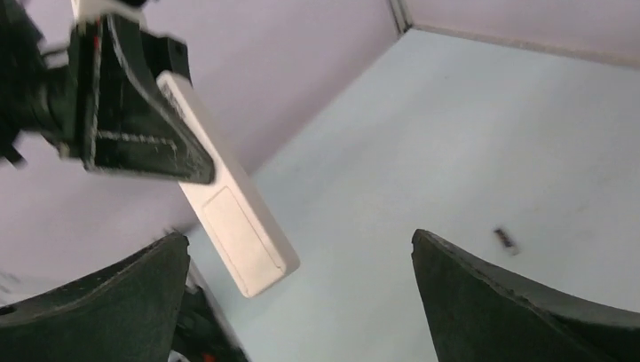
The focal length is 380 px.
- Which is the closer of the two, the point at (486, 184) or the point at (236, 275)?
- It looks like the point at (236, 275) is nearer.
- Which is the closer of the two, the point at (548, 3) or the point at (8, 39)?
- It looks like the point at (8, 39) is nearer.
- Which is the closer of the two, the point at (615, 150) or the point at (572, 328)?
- It looks like the point at (572, 328) is nearer.
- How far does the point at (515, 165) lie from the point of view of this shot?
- I'd estimate 57.0 centimeters.
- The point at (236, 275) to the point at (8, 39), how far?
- Roughly 23.2 centimeters in a straight line.
